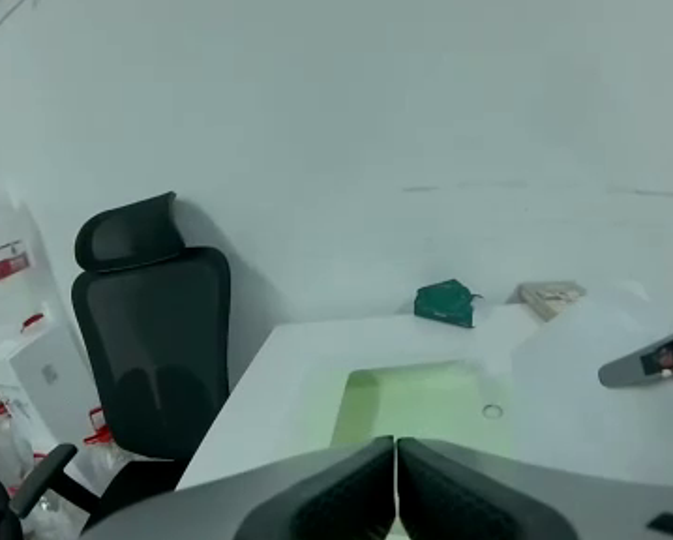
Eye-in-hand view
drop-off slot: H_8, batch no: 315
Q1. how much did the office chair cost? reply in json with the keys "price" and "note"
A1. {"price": null, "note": "can't tell the price from a photo"}

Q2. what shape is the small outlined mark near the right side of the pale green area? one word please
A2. circle

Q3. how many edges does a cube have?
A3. a cube has 12 edges.

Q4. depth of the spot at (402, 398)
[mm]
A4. 419mm

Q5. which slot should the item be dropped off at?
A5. it should go to slot H_8.

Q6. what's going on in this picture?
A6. a gripper points at a white table with a pale green area and a couple of small items on it, with a black office chair next to it by a plain wall.

